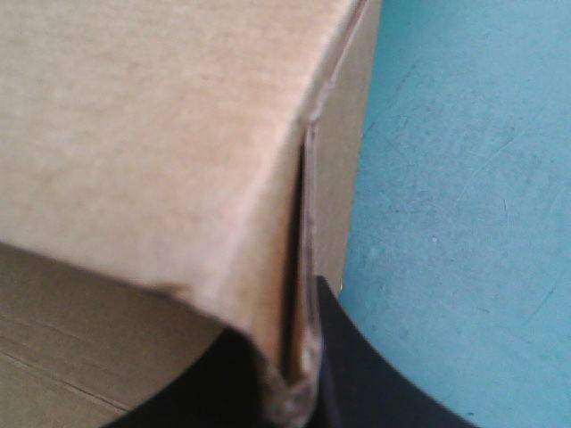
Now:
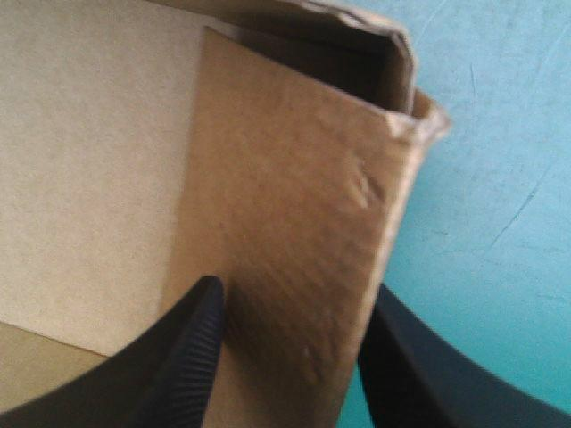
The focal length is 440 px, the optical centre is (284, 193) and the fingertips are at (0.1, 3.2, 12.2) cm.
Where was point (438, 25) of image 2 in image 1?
[482, 175]
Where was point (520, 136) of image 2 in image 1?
[540, 249]
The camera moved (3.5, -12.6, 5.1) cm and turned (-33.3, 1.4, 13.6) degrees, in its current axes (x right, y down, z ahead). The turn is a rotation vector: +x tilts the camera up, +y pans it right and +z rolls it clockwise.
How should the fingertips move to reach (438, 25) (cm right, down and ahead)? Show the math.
In image 1: (482, 175)
Lens distortion: small
Corrected for the turn = (482, 175) rotated by (33.3, -1.4, -13.6) degrees = (472, -182)
Parallax in y = -182 - 25 = -207 px
Pixels from centre = -182 - 193 = -375 px
Depth = (focal length × move down - pixels from centre × move ahead) / parallax = (440 × (-12.6) - (-375) × 5.1) / (-207) = (-5544 - (-1912.5)) / (-207) = -3631.5 / (-207) = 17.5 cm
Right of the camera = (x - centre x) × depth / focal length = (438 - 284) × 17.5 / 440 = 6.1 cm
Down from the camera = (y - centre y) × depth / focal length = (25 - 193) × 17.5 / 440 = -6.7 cm
Offset = (right, down, depth) - fingertips = (6.1, -6.7, 17.5) - (0.1, 3.2, 12.2) = (6.0, -9.9, 5.3) cm
If I closed now, would that point be between the fingertips? no
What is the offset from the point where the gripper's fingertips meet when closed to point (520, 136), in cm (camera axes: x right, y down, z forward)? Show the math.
In image 1: (540, 249)
Lens distortion: small
Corrected for the turn = (540, 249) rotated by (33.3, -1.4, -13.6) degrees = (536, -92)
Parallax in y = -92 - 136 = -228 px
Pixels from centre = -92 - 193 = -285 px
Depth = (focal length × move down - pixels from centre × move ahead) / parallax = (440 × (-12.6) - (-285) × 5.1) / (-228) = (-5544 - (-1453.5)) / (-228) = -4090.5 / (-228) = 17.9 cm
Right of the camera = (x - centre x) × depth / focal length = (520 - 284) × 17.9 / 440 = 9.6 cm
Down from the camera = (y - centre y) × depth / focal length = (136 - 193) × 17.9 / 440 = -2.3 cm
Offset = (right, down, depth) - fingertips = (9.6, -2.3, 17.9) - (0.1, 3.2, 12.2) = (9.5, -5.5, 5.7) cm
If I closed now, would that point be between the fingertips? no
